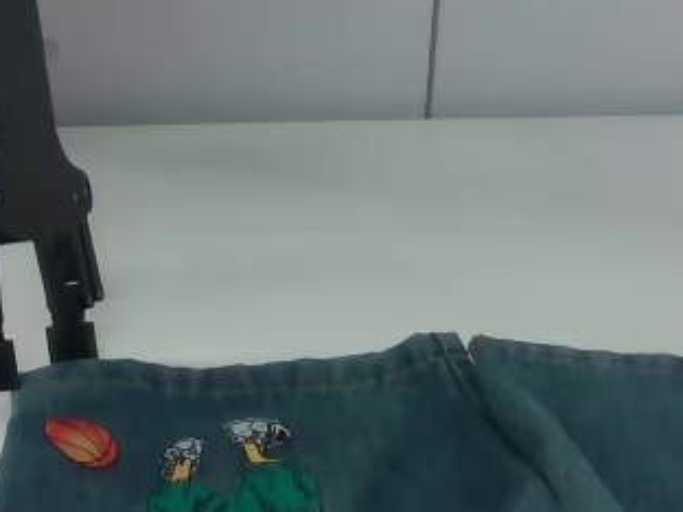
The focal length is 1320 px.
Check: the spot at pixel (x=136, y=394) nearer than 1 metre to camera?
Yes.
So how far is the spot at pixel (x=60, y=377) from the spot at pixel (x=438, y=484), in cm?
Roughly 16.3 centimetres.
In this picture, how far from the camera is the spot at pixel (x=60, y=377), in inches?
21.1 inches.
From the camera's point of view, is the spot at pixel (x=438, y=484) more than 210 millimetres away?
Yes.
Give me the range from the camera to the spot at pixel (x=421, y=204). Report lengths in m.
I'd say 0.724 metres.
